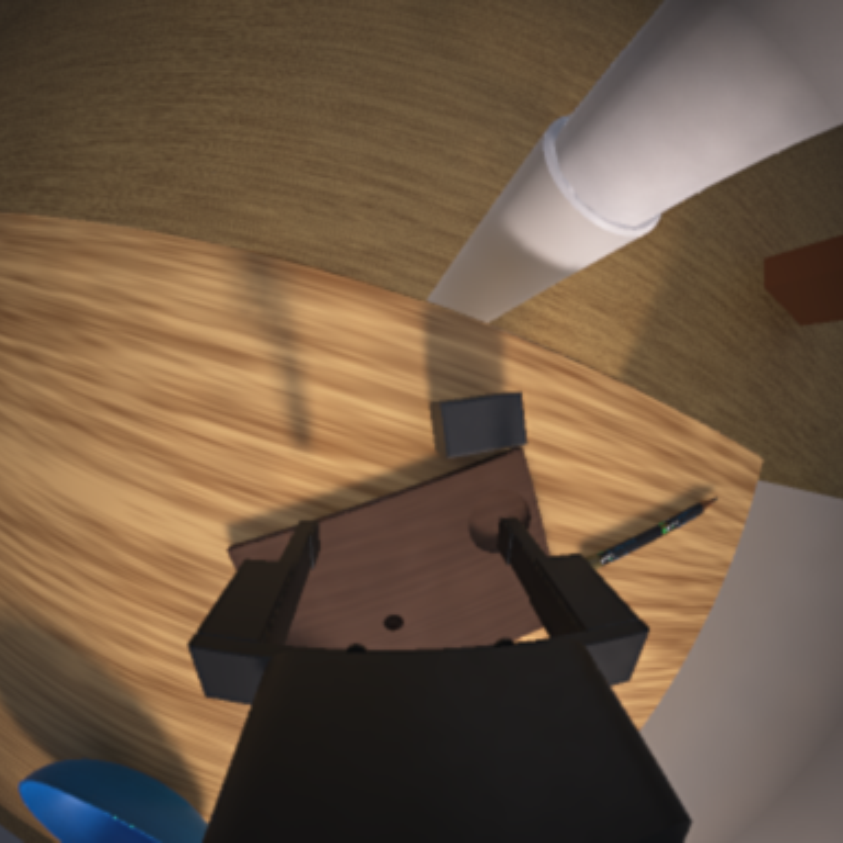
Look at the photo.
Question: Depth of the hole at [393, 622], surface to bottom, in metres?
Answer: 0.006 meters

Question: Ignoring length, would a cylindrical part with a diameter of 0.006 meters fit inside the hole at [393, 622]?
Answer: Yep

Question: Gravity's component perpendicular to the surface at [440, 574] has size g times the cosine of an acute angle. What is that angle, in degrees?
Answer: 0 deg

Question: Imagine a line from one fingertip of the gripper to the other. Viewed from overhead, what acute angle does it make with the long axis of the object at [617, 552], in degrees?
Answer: 14 deg

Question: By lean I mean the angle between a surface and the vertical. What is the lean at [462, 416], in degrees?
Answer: 89 deg

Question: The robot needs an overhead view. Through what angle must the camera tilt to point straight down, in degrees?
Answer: 9 deg

